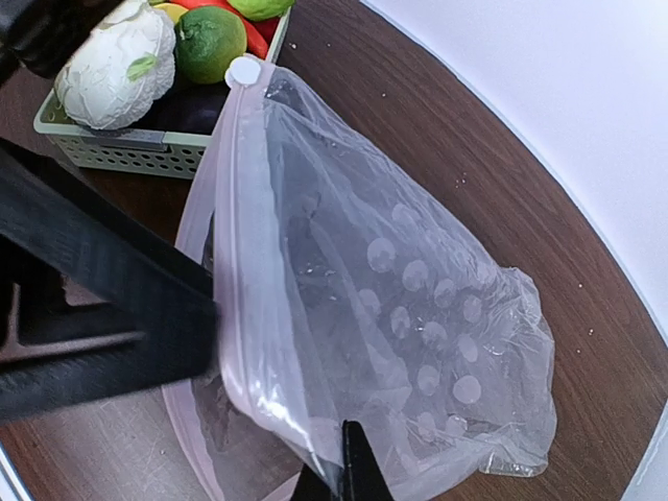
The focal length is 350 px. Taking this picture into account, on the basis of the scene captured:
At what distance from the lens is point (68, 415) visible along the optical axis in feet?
0.723

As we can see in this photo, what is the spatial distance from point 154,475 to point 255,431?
9.7 centimetres

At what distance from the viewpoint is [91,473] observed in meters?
0.208

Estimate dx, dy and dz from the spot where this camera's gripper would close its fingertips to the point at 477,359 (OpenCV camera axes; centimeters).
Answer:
(12.9, 5.0, 21.3)

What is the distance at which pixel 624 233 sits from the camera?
1.288ft

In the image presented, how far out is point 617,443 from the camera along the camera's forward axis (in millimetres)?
301

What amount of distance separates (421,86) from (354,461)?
452mm

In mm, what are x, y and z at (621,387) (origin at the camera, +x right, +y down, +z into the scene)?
(362, 178, 328)

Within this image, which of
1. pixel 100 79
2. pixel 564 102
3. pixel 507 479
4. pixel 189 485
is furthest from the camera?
pixel 564 102

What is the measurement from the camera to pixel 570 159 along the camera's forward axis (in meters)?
0.410

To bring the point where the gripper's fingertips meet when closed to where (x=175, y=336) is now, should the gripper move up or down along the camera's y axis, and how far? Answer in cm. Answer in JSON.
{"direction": "up", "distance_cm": 3.9}

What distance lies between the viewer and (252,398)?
6.8 cm

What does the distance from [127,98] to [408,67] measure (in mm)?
365

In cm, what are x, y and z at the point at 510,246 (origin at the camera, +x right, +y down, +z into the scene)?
(19.0, -0.2, 36.1)

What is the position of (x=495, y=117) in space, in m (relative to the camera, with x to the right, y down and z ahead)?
(0.215, -0.180, 0.433)

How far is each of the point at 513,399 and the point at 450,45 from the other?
47.9 cm

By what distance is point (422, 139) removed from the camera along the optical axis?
0.389 meters

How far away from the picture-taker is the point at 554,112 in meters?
0.391

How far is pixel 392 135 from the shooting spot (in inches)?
15.07

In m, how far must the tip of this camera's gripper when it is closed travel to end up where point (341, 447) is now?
0.016

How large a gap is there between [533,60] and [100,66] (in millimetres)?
478

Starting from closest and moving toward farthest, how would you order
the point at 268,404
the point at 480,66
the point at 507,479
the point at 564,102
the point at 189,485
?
the point at 268,404 < the point at 189,485 < the point at 507,479 < the point at 564,102 < the point at 480,66

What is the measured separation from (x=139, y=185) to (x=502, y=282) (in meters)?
0.381

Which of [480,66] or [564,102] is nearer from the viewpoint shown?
[564,102]

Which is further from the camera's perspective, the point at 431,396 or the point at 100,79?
the point at 431,396

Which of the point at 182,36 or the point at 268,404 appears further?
the point at 182,36

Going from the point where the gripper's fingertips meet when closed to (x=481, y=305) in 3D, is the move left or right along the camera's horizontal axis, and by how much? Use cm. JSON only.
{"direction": "right", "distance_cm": 13.9}
